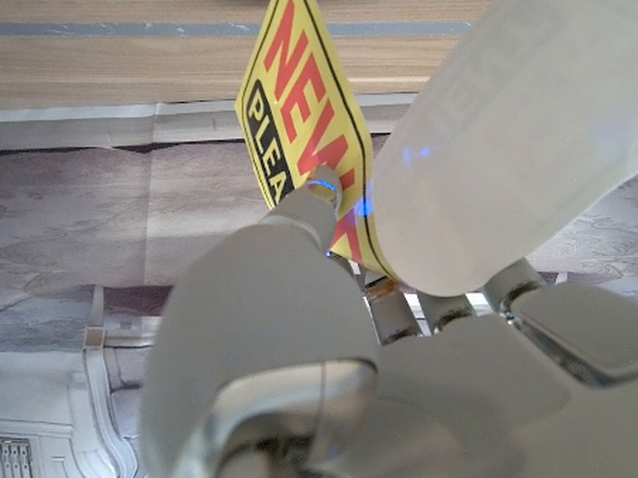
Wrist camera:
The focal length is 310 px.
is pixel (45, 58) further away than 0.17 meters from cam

yes

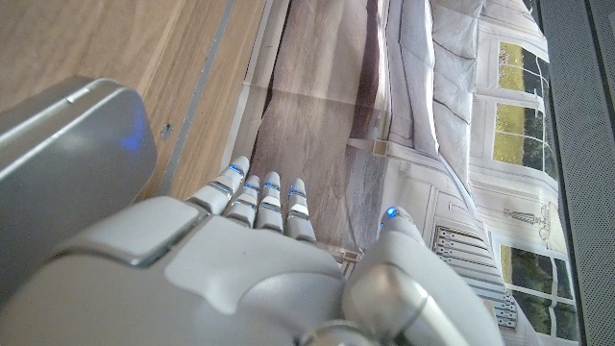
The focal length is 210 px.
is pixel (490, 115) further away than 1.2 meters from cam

no

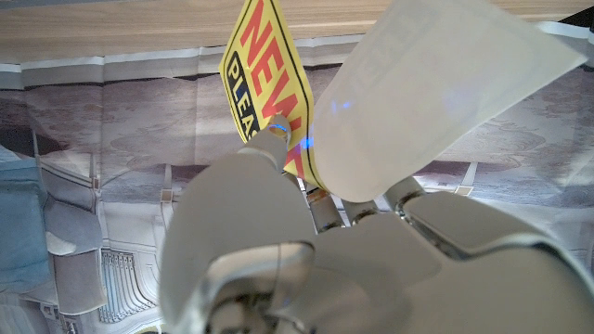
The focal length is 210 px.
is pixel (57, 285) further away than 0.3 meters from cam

yes

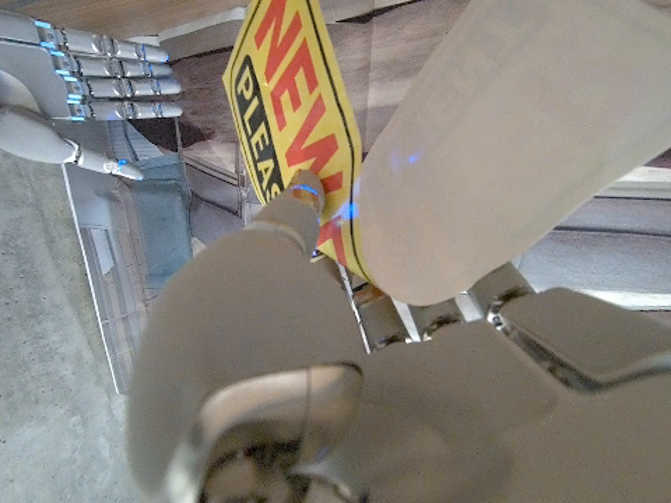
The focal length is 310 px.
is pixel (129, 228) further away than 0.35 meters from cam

yes

